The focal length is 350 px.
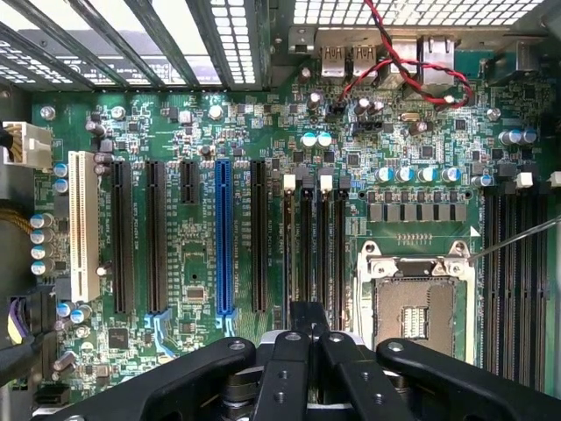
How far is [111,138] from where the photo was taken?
0.679ft

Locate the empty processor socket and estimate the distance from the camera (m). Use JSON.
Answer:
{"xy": [414, 307], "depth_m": 0.212}

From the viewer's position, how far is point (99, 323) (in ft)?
0.69

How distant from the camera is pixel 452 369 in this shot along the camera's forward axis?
0.298ft

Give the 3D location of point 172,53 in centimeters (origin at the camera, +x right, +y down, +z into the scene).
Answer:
(-5.0, -7.4, 15.8)

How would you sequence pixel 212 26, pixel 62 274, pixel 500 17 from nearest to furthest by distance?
pixel 212 26 < pixel 500 17 < pixel 62 274

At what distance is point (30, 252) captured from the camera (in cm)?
20.9

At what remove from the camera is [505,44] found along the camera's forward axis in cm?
19.0

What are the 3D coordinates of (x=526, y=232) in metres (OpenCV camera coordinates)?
(0.120, 0.009, 0.166)

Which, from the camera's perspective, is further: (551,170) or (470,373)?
(551,170)

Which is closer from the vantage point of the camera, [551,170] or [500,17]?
[500,17]

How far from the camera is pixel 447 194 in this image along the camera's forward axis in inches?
8.36

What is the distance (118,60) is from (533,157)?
0.24m

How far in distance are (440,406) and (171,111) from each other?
0.19 meters

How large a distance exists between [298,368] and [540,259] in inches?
7.95

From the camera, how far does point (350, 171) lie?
0.691 feet

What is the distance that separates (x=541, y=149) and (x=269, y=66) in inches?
6.93

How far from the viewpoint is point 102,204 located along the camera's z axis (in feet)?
0.68
